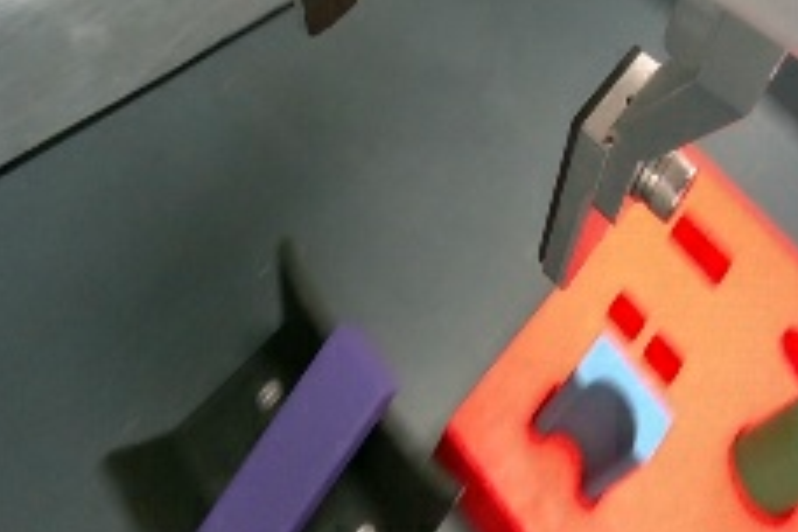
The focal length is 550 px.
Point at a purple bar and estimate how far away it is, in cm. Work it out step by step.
Location: (348, 390)
Edge pixels: (256, 443), (328, 492)
Span in pixels = √((328 - 256)² + (492 - 443)²) = 87 px
Actual span ≈ 3.6 cm
Distance = focal length · actual span / span in pixels = 550 · 3.6 / 87 = 22.8 cm
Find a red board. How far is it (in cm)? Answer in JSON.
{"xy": [715, 306], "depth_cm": 31.8}
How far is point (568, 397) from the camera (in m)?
0.239
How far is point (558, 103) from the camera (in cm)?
43.8
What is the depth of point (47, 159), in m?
0.344
